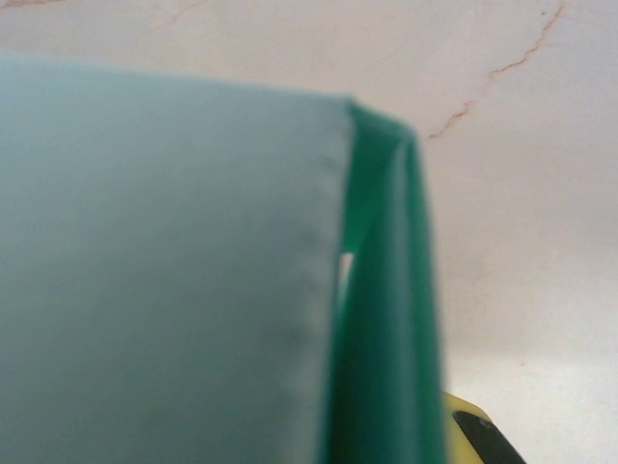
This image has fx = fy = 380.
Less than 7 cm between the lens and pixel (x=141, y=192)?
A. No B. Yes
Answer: A
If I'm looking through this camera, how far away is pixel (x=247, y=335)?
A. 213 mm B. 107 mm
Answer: B
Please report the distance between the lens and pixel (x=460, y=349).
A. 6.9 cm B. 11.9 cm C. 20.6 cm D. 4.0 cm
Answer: B
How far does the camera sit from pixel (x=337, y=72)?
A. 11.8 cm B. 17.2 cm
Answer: A
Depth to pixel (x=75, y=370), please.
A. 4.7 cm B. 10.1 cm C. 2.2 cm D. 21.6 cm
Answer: B
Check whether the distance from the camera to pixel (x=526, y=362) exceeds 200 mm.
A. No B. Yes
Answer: A
